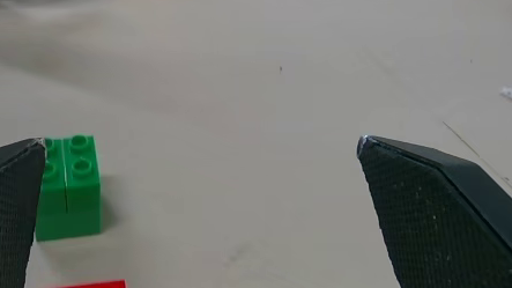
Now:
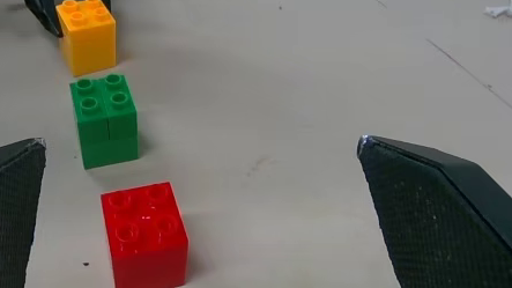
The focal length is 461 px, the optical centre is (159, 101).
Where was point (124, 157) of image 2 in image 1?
[83, 232]
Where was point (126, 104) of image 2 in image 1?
[89, 174]
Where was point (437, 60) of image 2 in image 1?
[448, 144]
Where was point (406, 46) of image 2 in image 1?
[414, 125]
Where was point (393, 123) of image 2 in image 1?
hidden
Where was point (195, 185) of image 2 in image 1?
[161, 275]
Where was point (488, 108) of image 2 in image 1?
hidden
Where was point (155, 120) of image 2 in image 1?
[126, 189]
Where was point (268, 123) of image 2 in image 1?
[254, 203]
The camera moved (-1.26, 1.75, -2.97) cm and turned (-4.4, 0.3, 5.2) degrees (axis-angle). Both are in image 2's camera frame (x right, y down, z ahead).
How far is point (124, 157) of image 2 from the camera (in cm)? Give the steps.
Match in image 1: (83, 232)
Lens distortion: small
Corrected for the turn = (83, 232) rotated by (4.4, -0.3, -5.2) degrees = (92, 201)
Shift in y = 201 − 157 = 44 px
Pixels from centre = 201 − 101 = 100 px
Depth = (focal length × move down − pixels from centre × move ahead) / shift = (461 × 1.75 − 100 × (-2.97)) / 44 = (806.75 − (-297)) / 44 = 1103.75 / 44 = 25.1 cm
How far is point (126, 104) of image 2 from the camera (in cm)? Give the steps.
Match in image 1: (89, 174)
Lens distortion: small
Corrected for the turn = (89, 174) rotated by (4.4, -0.3, -5.2) degrees = (92, 144)
Shift in y = 144 − 104 = 40 px
Pixels from centre = 144 − 101 = 43 px
Depth = (focal length × move down − pixels from centre × move ahead) / shift = (461 × 1.75 − 43 × (-2.97)) / 40 = (806.75 − (-127.71)) / 40 = 934.46 / 40 = 23.4 cm
